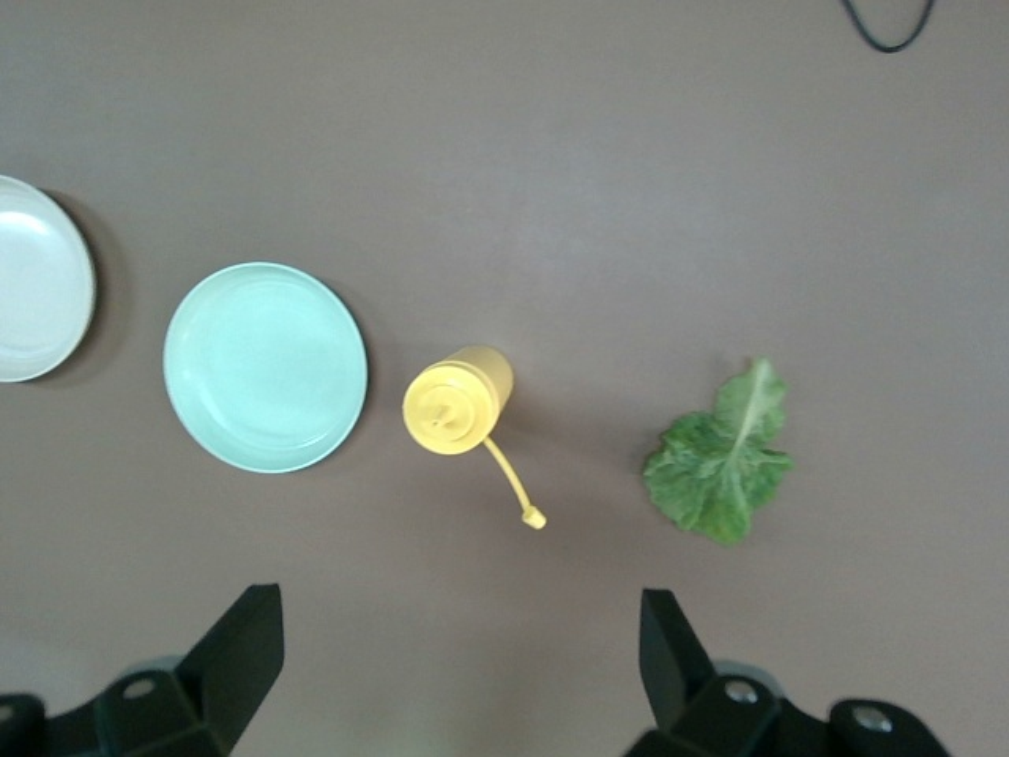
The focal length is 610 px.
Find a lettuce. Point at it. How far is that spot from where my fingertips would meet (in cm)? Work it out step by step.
Where the fingertips would meet: at (468, 603), depth ~ 16.4 cm
Lettuce: at (722, 464), depth ~ 54.4 cm
Forward = object depth - fingertip depth = 54.4 - 16.4 = 38.0 cm
Right of the fingertips ~ 20.2 cm
Down from the fingertips ~ 1.5 cm
Straight-line distance = sqrt(forward**2 + right**2 + down**2) = sqrt(38.0**2 + 20.2**2 + 1.5**2) = 43.1 cm
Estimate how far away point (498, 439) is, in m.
0.58
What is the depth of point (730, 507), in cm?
54.9
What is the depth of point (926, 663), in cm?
56.5
